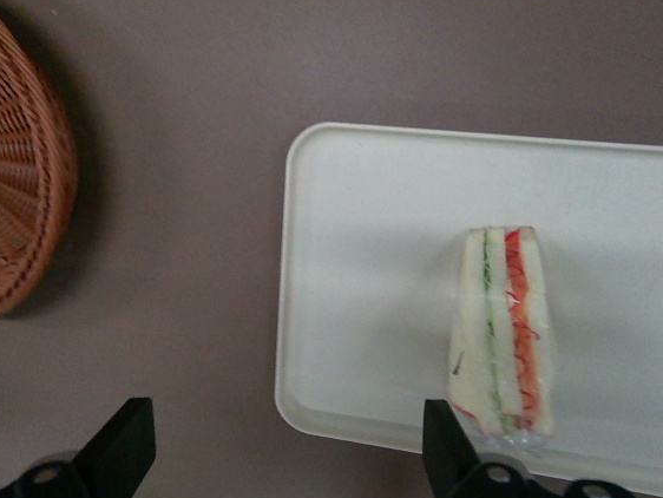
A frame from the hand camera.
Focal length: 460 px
For this photo, is the spot at pixel column 288, row 198 or the spot at pixel column 25, row 495 closer to the camera?
=> the spot at pixel column 25, row 495
Report the depth value at the spot at pixel column 572, row 162.
=> 32.6 cm
Tell me the distance from the viewpoint to the spot at pixel column 468, row 172.
=> 34.1 cm
How far does the camera sit from the spot at pixel column 450, row 227?
=> 35.2 cm
Please tell me the depth of the spot at pixel column 78, row 19 as seen from the camera.
=> 36.8 cm
What's the z-distance of the spot at pixel column 56, row 35 from the camera?
=> 37.4 cm
